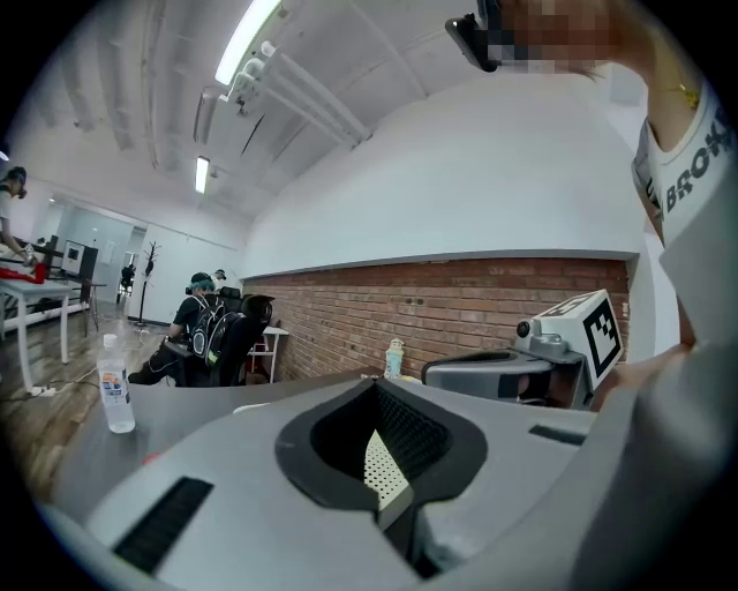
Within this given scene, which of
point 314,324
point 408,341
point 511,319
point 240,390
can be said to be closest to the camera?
point 240,390

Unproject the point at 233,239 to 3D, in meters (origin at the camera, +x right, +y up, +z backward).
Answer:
(-3.429, 1.347, -3.613)

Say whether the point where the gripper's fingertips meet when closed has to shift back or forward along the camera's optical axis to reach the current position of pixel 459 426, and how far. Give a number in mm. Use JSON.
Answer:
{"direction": "back", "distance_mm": 56}

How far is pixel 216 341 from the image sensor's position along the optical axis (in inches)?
37.38

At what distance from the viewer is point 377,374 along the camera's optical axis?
92.9cm

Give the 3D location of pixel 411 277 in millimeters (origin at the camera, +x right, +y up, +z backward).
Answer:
(245, 95, -1038)

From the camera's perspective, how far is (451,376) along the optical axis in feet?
0.417

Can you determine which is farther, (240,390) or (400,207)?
(400,207)

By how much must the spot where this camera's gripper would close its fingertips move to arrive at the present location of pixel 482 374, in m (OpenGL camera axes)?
(0.081, -0.011, -0.007)

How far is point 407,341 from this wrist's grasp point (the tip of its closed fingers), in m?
0.915

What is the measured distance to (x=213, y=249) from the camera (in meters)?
3.256

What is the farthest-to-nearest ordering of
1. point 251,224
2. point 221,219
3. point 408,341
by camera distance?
point 251,224 → point 221,219 → point 408,341

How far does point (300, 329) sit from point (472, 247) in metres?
1.630

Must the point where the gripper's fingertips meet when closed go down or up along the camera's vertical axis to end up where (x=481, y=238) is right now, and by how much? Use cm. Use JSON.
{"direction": "up", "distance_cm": 30.5}

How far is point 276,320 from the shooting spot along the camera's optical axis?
2.095m

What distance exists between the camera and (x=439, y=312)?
0.892 metres

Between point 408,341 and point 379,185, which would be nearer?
point 408,341

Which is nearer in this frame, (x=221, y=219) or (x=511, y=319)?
(x=511, y=319)

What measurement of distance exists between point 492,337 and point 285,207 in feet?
9.883

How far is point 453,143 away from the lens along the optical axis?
85.2 cm

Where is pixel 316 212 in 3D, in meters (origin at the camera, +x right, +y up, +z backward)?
(-0.566, 0.842, -1.691)

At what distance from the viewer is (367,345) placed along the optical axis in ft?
3.745

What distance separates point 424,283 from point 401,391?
93.9 cm

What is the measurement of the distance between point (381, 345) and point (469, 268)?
68.9 cm

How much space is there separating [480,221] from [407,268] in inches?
19.37

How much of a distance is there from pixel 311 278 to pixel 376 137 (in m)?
1.548

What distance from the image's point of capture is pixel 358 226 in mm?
1232
